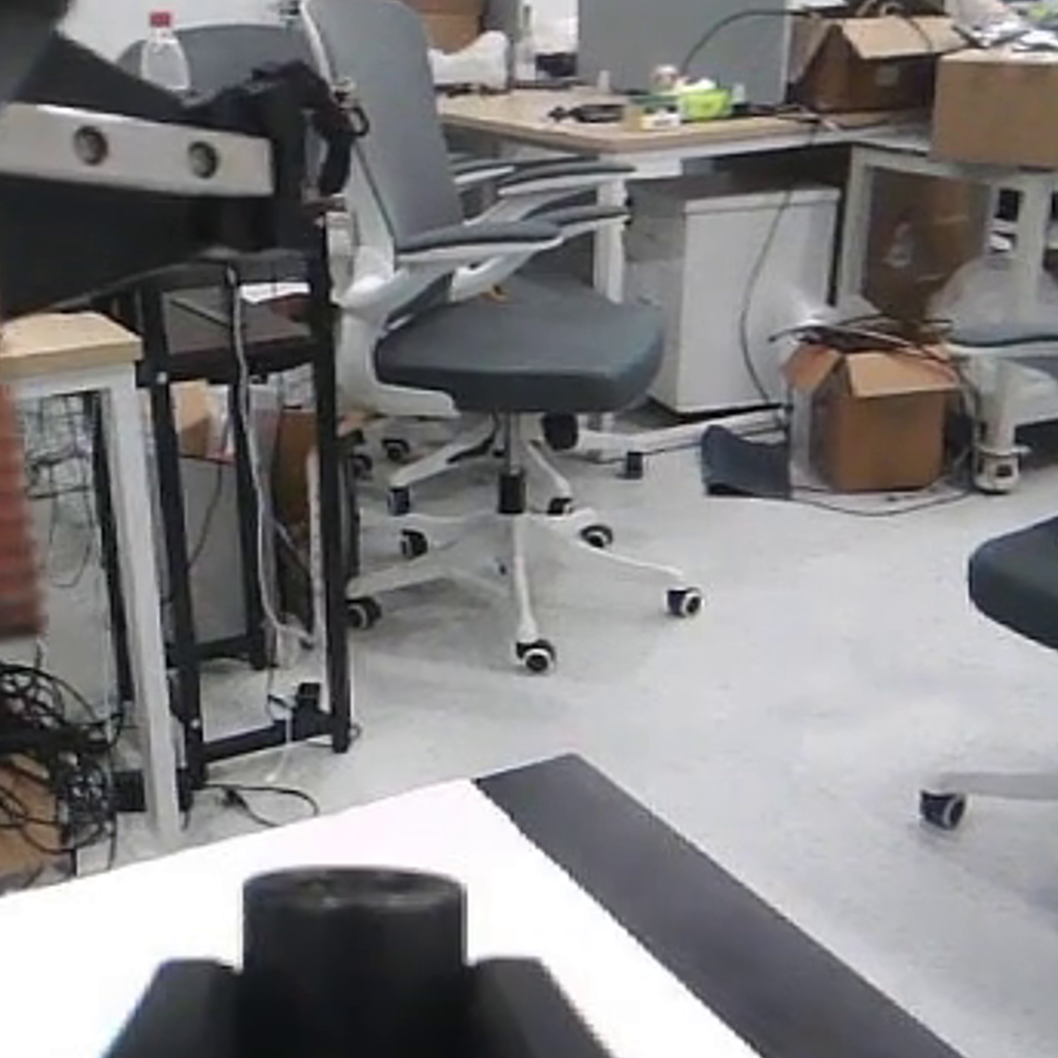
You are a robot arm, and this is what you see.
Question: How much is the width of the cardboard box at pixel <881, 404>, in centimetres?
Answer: Approx. 32.7 centimetres.

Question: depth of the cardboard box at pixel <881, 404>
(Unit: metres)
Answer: Approx. 3.249 metres.

